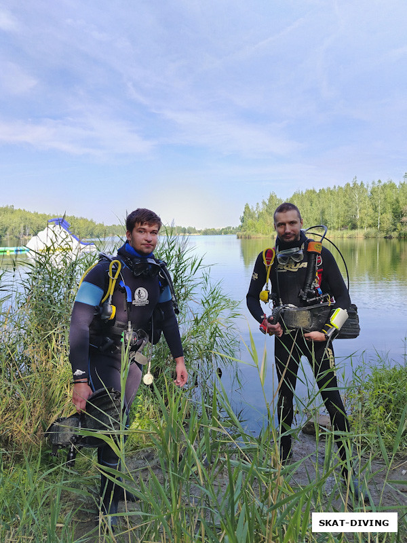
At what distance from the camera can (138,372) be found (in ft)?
9.43

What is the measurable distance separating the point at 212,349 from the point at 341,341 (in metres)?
5.09

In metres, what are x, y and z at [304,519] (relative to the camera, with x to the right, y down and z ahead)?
(0.33, 0.80, 1.23)

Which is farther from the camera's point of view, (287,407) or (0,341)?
(0,341)

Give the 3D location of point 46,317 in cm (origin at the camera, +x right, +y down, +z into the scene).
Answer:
(-181, 53, 438)

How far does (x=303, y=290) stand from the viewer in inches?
126

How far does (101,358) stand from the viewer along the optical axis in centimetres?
270

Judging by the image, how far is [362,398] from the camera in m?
4.27

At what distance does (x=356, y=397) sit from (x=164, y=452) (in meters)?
3.62

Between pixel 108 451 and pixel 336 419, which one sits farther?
pixel 336 419

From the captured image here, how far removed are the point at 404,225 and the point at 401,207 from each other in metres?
2.80

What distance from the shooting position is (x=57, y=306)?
442cm

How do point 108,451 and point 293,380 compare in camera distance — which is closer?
point 108,451

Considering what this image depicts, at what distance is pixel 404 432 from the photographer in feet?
11.7

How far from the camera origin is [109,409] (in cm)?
235

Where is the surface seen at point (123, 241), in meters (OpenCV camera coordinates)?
(-1.11, -0.41, 5.24)

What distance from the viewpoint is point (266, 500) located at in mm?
1391

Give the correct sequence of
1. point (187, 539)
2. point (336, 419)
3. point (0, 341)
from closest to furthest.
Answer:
point (187, 539) → point (336, 419) → point (0, 341)

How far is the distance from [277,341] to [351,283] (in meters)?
17.3

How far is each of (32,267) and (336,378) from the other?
3.57 m

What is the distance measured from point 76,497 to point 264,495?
6.95ft

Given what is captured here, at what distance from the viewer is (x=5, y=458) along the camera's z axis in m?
3.29

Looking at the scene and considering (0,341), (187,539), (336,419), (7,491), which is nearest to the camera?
(187,539)
